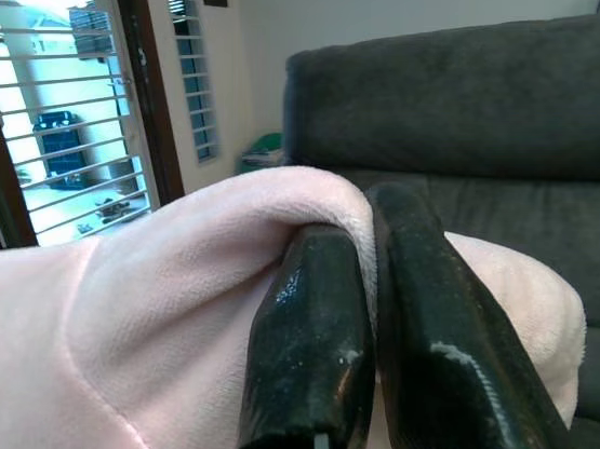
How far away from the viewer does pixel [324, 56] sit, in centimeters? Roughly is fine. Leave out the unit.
75
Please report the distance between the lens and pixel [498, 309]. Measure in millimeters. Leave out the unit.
65
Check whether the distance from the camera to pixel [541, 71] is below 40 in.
yes
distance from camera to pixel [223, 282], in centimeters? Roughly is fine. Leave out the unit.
8
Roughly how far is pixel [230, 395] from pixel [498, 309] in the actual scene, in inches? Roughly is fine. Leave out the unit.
2
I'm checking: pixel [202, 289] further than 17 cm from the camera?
no
